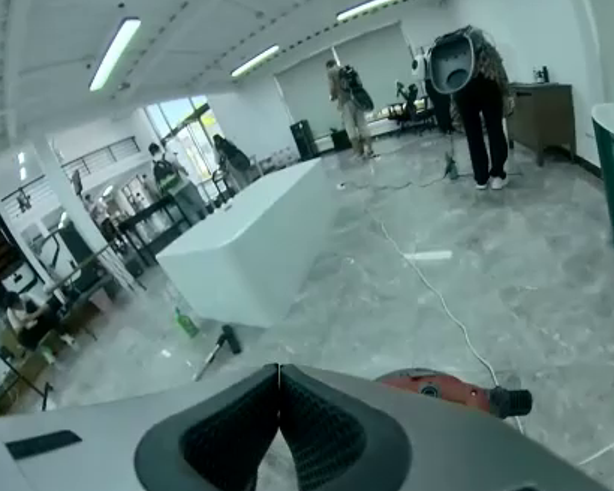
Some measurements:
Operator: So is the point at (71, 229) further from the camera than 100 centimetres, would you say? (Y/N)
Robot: Y
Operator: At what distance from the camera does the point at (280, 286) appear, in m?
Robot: 1.294
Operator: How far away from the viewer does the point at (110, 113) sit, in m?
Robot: 2.671
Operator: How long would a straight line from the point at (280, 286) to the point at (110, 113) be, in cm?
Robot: 420.2
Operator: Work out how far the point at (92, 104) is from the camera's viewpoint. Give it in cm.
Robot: 237.2
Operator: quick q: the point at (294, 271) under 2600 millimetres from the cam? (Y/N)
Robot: Y
